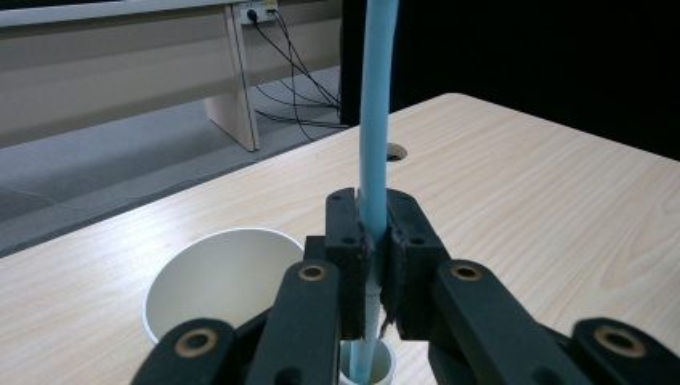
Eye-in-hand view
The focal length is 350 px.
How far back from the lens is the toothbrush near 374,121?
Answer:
83 mm
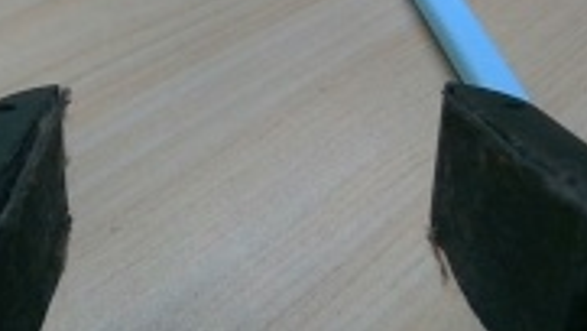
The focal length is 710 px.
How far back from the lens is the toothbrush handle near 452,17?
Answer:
190 mm
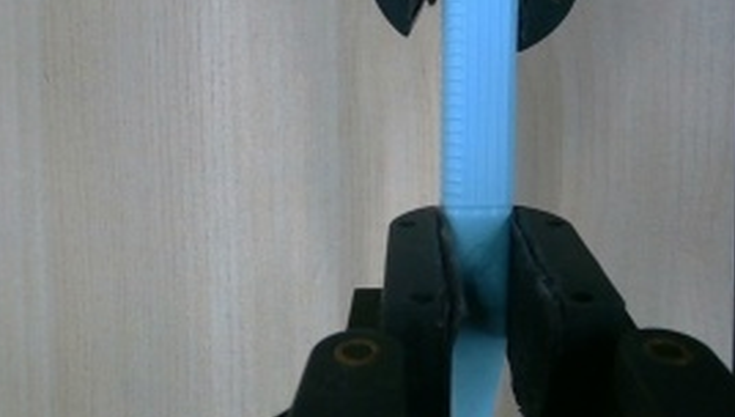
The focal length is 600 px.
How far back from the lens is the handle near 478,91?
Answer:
83 mm
